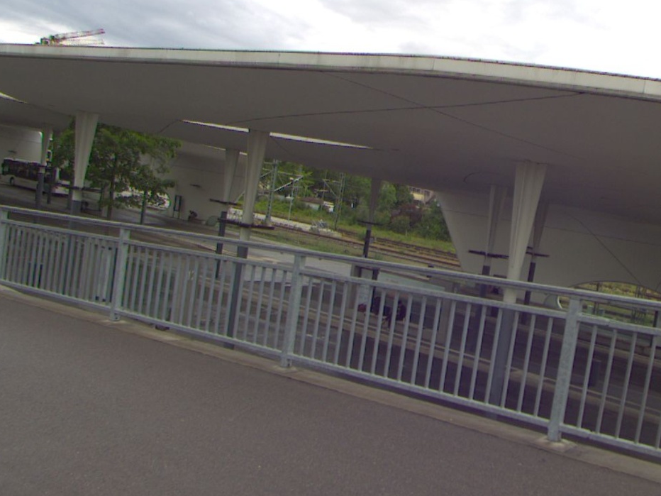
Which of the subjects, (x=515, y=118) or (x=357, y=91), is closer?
(x=515, y=118)

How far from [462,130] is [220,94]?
6.27m

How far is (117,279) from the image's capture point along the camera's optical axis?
771cm

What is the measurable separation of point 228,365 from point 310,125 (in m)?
8.13

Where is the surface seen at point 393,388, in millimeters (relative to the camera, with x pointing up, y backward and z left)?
(-4215, -21781, -1971)

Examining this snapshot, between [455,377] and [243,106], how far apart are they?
12.0m

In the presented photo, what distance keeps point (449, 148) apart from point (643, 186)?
16.7ft

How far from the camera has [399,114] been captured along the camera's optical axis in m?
13.9

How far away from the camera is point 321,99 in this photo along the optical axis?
48.2 ft

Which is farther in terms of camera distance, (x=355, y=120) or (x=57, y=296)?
(x=355, y=120)

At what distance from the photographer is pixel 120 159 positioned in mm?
44496

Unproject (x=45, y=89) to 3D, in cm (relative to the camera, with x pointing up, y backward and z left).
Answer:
(459, -2346, 839)

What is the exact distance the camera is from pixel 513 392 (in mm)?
22815

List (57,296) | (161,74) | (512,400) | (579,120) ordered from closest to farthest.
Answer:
(57,296) < (579,120) < (161,74) < (512,400)

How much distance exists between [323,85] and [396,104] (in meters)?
1.51

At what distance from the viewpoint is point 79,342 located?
675 cm

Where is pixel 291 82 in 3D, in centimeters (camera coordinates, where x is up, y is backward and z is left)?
(313, -1429, 71)

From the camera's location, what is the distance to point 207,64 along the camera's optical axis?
598 inches

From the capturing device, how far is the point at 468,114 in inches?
495

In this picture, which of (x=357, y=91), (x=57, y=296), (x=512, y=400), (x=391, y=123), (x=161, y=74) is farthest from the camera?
(x=512, y=400)

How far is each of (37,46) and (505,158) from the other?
1234 centimetres

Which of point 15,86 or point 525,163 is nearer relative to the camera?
point 525,163

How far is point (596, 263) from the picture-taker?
148ft
